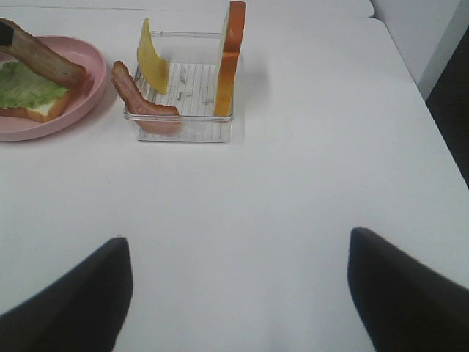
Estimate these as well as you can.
Question: If this photo were rotated 90 degrees counterclockwise, would the bacon strip at (26, 48) end up above or below the cheese slice at (233, 26)? Answer in JSON.
Answer: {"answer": "below"}

Question: Which direction in the camera image, right or left, would you advise sending the gripper so it ends up nearer the bacon strip at (26, 48)? Answer in JSON.
Answer: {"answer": "left"}

